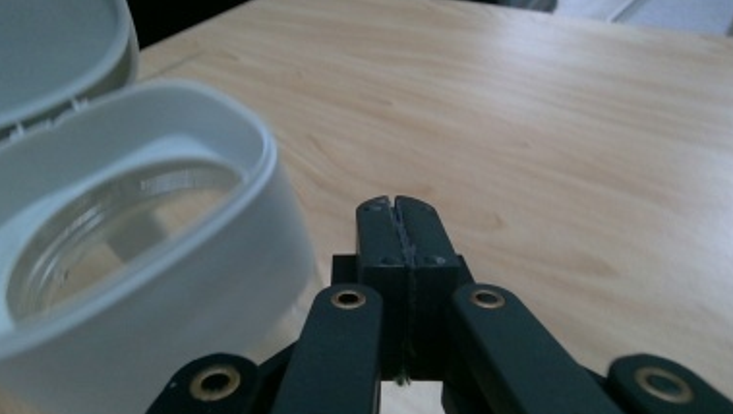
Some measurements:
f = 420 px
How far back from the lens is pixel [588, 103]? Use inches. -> 10.4
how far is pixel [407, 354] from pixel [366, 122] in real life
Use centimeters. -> 21.7
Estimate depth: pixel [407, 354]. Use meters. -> 0.082
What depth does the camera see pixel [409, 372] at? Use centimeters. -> 8.3
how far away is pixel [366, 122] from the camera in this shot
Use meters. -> 0.282
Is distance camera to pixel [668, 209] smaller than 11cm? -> no
